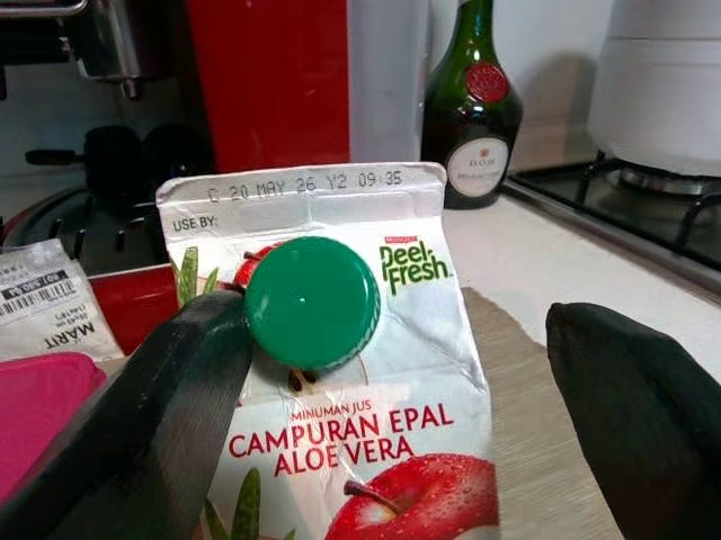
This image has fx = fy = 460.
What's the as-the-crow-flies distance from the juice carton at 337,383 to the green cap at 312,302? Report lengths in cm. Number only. 1.9
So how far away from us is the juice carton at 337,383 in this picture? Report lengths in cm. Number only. 9.8
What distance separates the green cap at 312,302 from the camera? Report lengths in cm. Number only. 9.2
